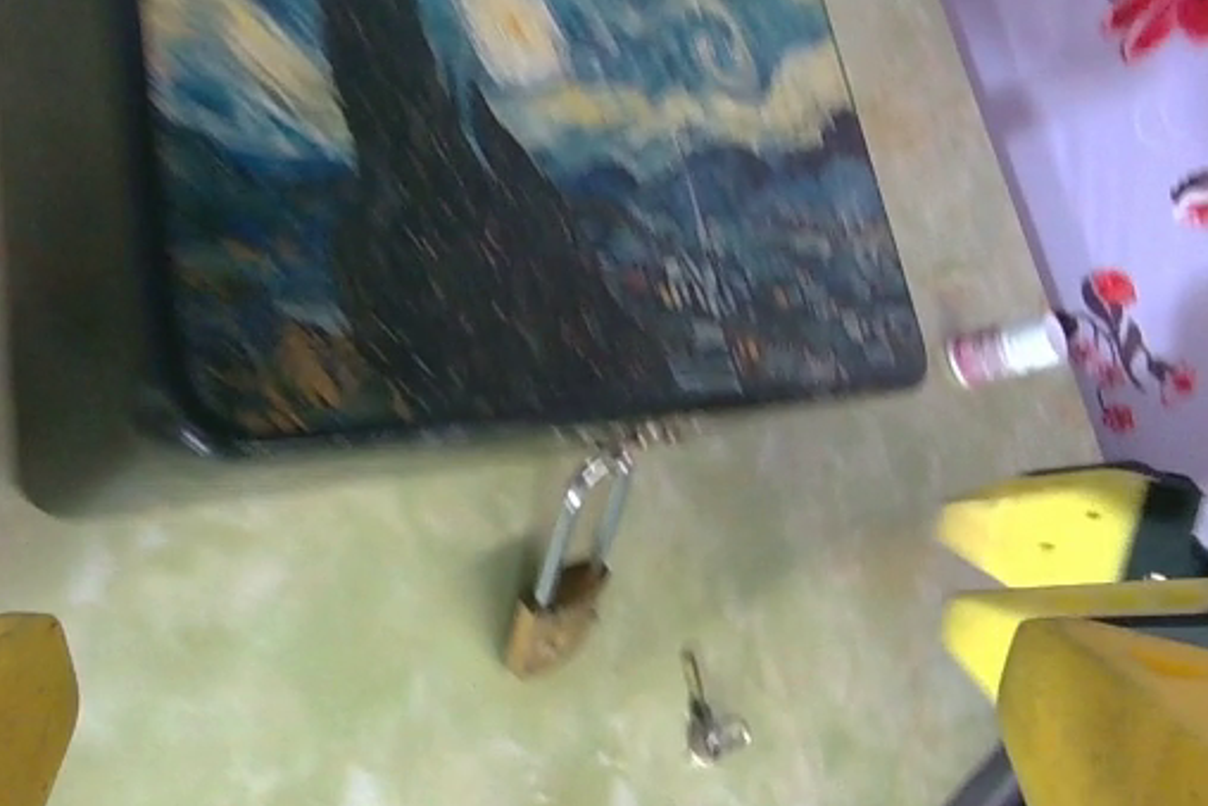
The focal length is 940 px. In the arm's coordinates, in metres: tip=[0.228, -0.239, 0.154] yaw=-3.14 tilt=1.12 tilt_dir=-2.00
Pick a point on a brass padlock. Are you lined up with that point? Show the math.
Brass padlock: at (552, 616)
Going straight down, the gripper lands at: (91, 670)
Gap right in the image ~ 0.107 m
Gap up in the image ~ 0.019 m
Image right, in the arm's axes = (cos(yaw), sin(yaw)) = (cos(-3.14), sin(-3.14)) = (-1.000, -0.002)
Image up, in the arm's axes = (-sin(yaw), cos(yaw)) = (0.002, -1.000)
Move = gap right * image right + gap up * image up = 0.107 * (-1.000, -0.002) + 0.019 * (0.002, -1.000) = (-0.107, -0.019) m
Target = tip + move = (0.228, -0.239) + (-0.107, -0.019) = (0.121, -0.258) m
Length of the move = sqrt((-0.107)**2 + (-0.019)**2) = 0.109 m
Lined up (within 0.02 m)? 0.109 >= 0.02, so no
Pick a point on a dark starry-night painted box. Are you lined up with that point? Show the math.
Dark starry-night painted box: at (500, 148)
Going straight down, the gripper lands at: (91, 670)
Gap right in the image ~ 0.034 m
Gap up in the image ~ 0.100 m
Image right, in the arm's axes = (cos(yaw), sin(yaw)) = (cos(-3.14), sin(-3.14)) = (-1.000, -0.002)
Image up, in the arm's axes = (-sin(yaw), cos(yaw)) = (0.002, -1.000)
Move = gap right * image right + gap up * image up = 0.034 * (-1.000, -0.002) + 0.100 * (0.002, -1.000) = (-0.034, -0.100) m
Target = tip + move = (0.228, -0.239) + (-0.034, -0.100) = (0.194, -0.339) m
Length of the move = sqrt((-0.034)**2 + (-0.100)**2) = 0.106 m
Lined up (within 0.02 m)? 0.106 >= 0.02, so no
